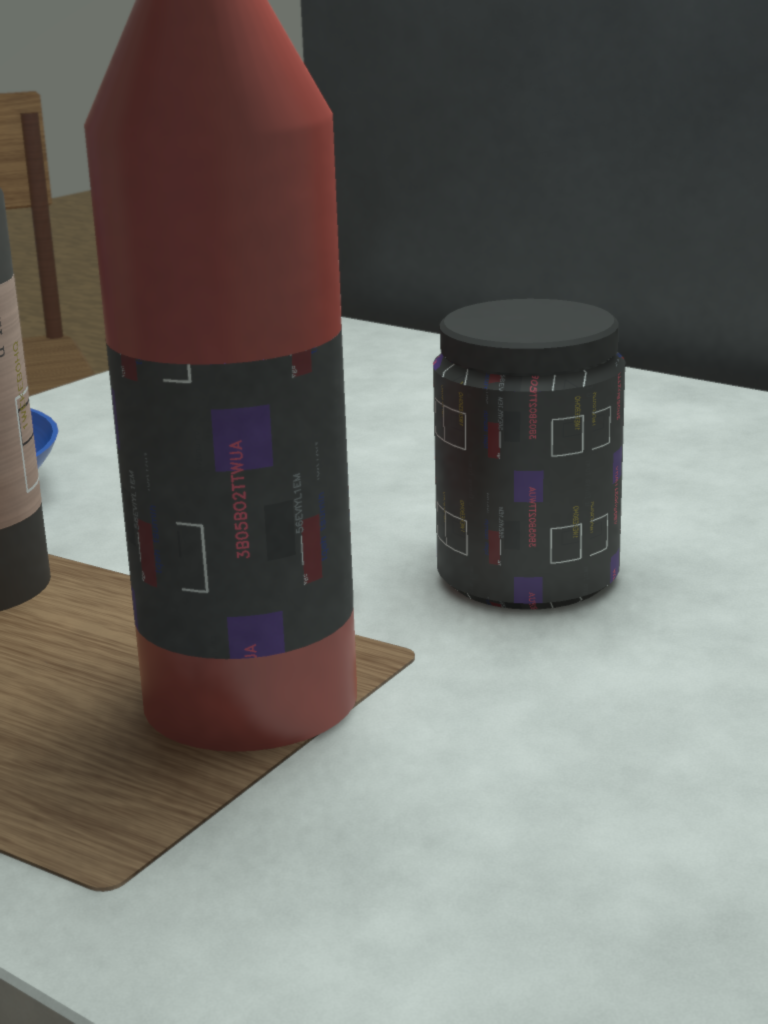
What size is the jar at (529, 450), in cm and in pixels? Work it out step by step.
True size ≈ 14.5 cm
Edge pixels: (529, 299), (529, 609)
Size in pixels = 609 - 299 = 310 px
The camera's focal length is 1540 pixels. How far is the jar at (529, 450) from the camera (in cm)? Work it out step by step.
Depth = focal length · true size / size in pixels = 1540 · 14.5 / 310 = 72.0 cm
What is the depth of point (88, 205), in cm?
612.3
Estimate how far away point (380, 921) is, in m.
0.497
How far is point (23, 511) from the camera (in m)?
0.716
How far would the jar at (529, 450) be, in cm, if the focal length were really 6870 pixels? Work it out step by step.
Depth = focal length · true size / size in pixels = 6870 · 14.5 / 310 = 321.3 cm
